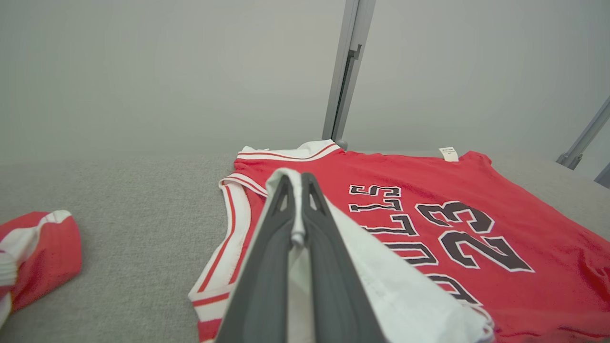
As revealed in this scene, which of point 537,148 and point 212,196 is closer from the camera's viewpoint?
point 212,196

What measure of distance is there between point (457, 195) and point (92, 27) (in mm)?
715

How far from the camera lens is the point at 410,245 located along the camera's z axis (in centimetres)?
22.5

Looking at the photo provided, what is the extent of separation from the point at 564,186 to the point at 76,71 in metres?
0.981

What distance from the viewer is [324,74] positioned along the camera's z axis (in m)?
0.589

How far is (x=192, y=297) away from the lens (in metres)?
0.167

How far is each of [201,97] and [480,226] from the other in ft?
1.939

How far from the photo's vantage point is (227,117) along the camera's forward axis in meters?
0.601

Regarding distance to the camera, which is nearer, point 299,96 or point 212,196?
point 212,196

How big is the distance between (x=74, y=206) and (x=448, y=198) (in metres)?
0.418

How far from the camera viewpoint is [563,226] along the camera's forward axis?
27.7cm

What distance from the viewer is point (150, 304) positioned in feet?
0.523

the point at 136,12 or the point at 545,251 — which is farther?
the point at 136,12

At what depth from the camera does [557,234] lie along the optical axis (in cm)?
26.5

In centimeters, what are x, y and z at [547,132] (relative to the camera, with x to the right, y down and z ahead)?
(93.4, -13.3, 85.7)

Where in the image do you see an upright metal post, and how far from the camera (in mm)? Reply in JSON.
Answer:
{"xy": [345, 72], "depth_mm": 615}

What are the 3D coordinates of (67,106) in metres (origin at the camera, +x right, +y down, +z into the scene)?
(-0.548, -0.138, 0.509)

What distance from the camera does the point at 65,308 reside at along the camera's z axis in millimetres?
149
